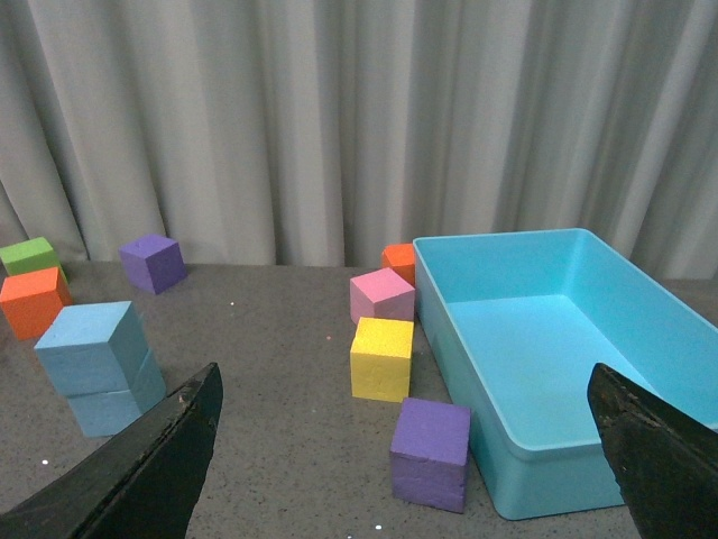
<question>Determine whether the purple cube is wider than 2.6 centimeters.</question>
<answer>Yes</answer>
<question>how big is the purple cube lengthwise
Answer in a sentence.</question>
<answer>The object referred to as the purple cube is roughly 8.3 centimeters long.</answer>
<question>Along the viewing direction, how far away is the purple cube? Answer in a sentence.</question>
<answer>The scene depth at the purple cube is 33.9 centimeters.</answer>
